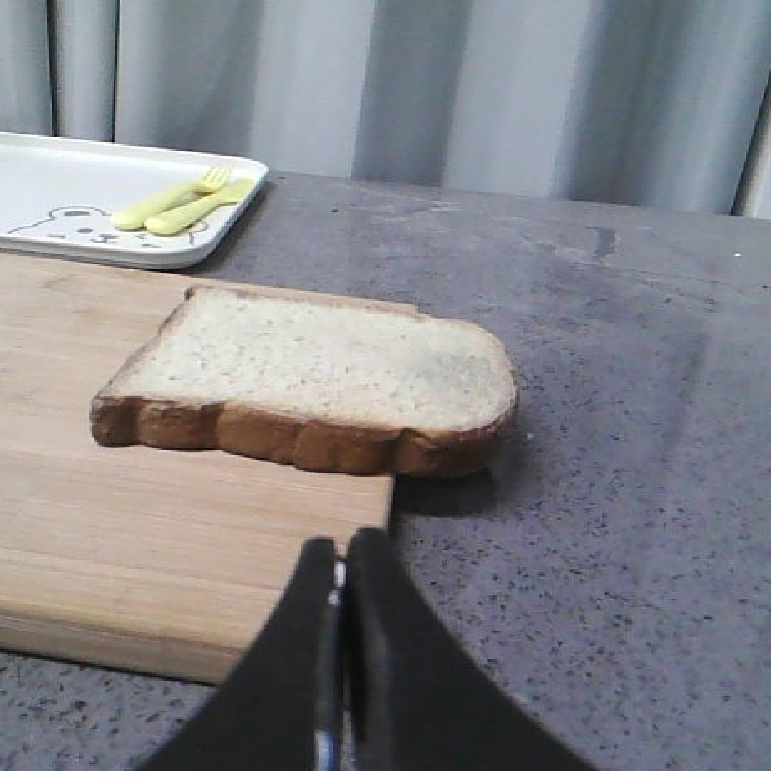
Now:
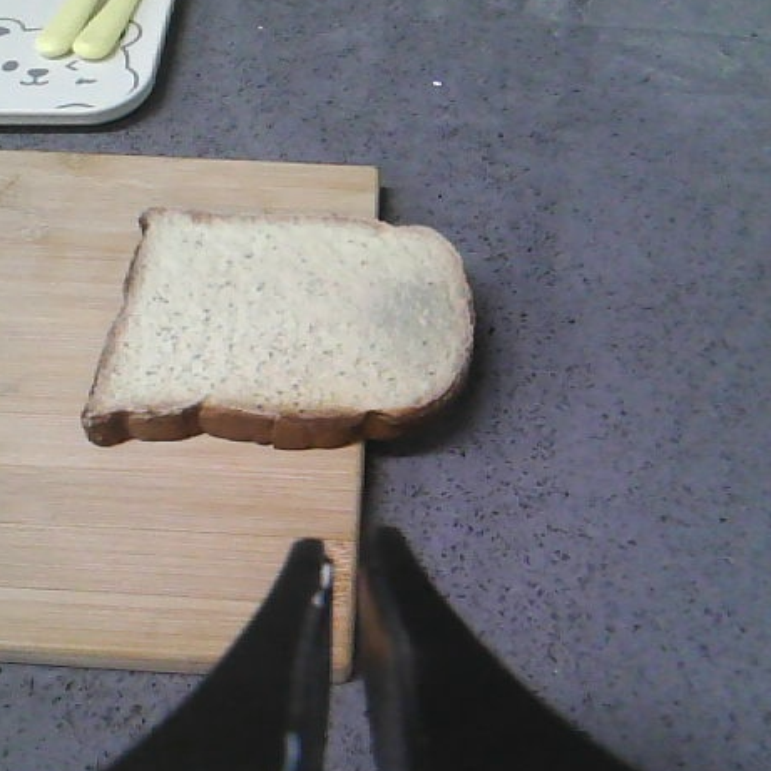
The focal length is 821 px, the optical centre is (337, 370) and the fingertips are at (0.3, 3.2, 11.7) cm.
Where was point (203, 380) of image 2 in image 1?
[229, 389]
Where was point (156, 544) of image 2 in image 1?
[145, 526]
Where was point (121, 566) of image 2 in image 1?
[99, 538]
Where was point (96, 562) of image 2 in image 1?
[70, 532]
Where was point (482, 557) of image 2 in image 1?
[527, 611]
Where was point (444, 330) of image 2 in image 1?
[485, 386]
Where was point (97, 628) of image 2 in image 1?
[56, 587]
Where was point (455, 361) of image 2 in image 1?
[498, 406]
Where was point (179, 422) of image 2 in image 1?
[196, 422]
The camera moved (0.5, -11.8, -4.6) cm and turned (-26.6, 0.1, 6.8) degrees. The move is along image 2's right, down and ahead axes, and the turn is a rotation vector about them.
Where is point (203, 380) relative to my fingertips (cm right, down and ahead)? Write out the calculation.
In image 1: (229, 389)
Lens distortion: small
With the camera's turn undone = (229, 389) rotated by (26.6, -0.1, -6.8) degrees = (195, -2)
Parallax in y = -2 - 380 = -382 px
Pixels from centre = -2 - 370 = -372 px
Depth = (focal length * move down - pixels from centre * move ahead) / parallax = (821 * (-11.8) - (-372) * (-4.6)) / (-382) = (-9687.8 - 1711.2) / (-382) = -11399 / (-382) = 29.8 cm
Right of the camera = (x - centre x) * depth / focal length = (203 - 337) * 29.8 / 821 = -4.9 cm
Down from the camera = (y - centre y) * depth / focal length = (380 - 370) * 29.8 / 821 = 0.4 cm
Offset = (right, down, depth) - fingertips = (-4.9, 0.4, 29.8) - (0.3, 3.2, 11.7) = (-5.2, -2.8, 18.1) cm
Is that point where the fingertips would close? no
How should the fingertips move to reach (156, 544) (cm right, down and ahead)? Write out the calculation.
In image 1: (145, 526)
Lens distortion: small
With the camera's turn undone = (145, 526) rotated by (26.6, -0.1, -6.8) degrees = (138, 161)
Parallax in y = 161 - 544 = -383 px
Pixels from centre = 161 - 370 = -209 px
Depth = (focal length * move down - pixels from centre * move ahead) / parallax = (821 * (-11.8) - (-209) * (-4.6)) / (-383) = (-9687.8 - 961.4) / (-383) = -10649.2 / (-383) = 27.8 cm
Right of the camera = (x - centre x) * depth / focal length = (156 - 337) * 27.8 / 821 = -6.1 cm
Down from the camera = (y - centre y) * depth / focal length = (544 - 370) * 27.8 / 821 = 5.9 cm
Offset = (right, down, depth) - fingertips = (-6.1, 5.9, 27.8) - (0.3, 3.2, 11.7) = (-6.4, 2.7, 16.1) cm
Is that point where the fingertips would close? no
